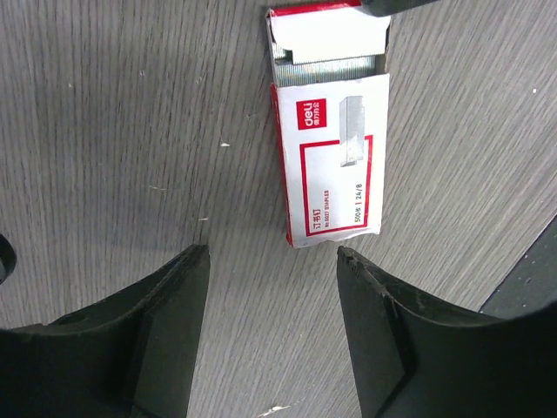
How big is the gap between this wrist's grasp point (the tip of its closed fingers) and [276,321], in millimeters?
58

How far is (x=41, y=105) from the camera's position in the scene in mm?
113

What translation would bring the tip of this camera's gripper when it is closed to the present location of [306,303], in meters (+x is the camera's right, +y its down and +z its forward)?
(0.018, 0.031, 0.034)

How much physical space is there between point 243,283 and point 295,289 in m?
0.03

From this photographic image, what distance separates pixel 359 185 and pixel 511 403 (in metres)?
0.10

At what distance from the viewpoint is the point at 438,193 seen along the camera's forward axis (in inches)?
6.14

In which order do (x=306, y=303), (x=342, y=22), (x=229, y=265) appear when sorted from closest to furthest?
(x=342, y=22)
(x=229, y=265)
(x=306, y=303)

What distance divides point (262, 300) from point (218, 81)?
11.0cm

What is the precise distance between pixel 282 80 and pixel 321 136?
23mm

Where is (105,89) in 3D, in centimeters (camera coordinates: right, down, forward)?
(-5.8, -4.0, 11.3)

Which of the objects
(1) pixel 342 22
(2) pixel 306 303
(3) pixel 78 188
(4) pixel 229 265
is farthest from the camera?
(2) pixel 306 303

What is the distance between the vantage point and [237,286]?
16.9 cm

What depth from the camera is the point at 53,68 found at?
10.7 cm

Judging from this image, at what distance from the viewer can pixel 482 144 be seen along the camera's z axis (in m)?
0.14

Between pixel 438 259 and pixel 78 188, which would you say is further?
pixel 438 259

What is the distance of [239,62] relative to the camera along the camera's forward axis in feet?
0.38

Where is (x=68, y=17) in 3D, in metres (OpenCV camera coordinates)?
(-0.063, -0.058, 0.101)

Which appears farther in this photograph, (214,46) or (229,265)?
(229,265)

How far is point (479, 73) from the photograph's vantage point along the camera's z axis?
128mm

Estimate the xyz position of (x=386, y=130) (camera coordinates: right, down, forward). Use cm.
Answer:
(4.3, -3.2, 13.5)

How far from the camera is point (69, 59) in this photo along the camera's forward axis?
4.20 inches

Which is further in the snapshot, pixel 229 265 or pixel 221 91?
pixel 229 265

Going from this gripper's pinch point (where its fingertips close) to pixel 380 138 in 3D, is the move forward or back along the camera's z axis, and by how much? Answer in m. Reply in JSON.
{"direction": "back", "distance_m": 0.025}

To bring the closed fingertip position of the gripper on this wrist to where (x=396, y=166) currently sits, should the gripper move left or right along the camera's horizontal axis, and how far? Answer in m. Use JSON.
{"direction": "right", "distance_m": 0.053}

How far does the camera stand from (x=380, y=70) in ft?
0.37

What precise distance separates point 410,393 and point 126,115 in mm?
118
